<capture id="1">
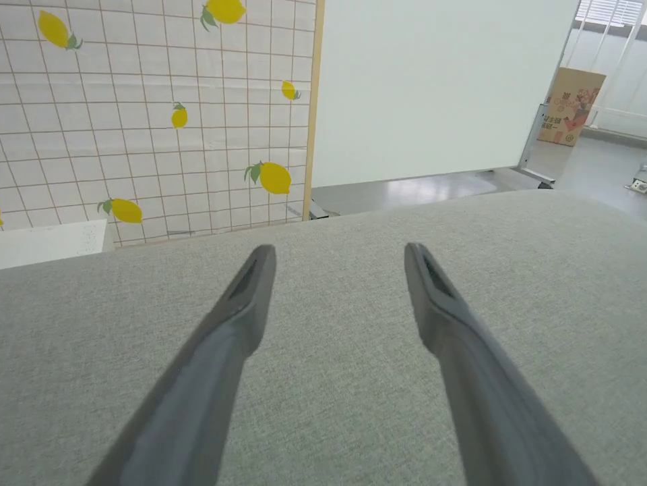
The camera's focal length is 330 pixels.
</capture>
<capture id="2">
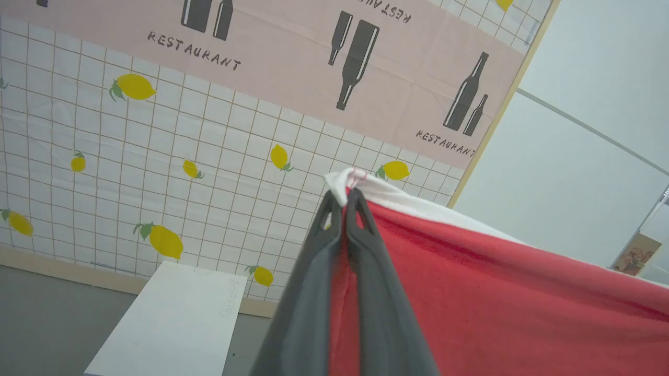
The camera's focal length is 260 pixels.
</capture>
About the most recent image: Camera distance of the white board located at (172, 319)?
Approx. 0.526 m.

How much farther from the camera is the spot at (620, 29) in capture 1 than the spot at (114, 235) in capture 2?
2.053 m.

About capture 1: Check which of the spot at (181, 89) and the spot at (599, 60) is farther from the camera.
The spot at (599, 60).

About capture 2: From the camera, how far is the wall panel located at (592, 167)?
Approx. 0.939 m.

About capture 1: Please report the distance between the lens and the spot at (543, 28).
Approx. 1.171 m.

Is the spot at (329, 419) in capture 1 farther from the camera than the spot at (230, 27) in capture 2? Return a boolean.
False

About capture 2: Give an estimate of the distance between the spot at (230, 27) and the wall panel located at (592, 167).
Approx. 1.305 m.

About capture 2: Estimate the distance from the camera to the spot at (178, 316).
Approx. 0.536 m.

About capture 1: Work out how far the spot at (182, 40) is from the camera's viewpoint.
Approx. 0.591 m.

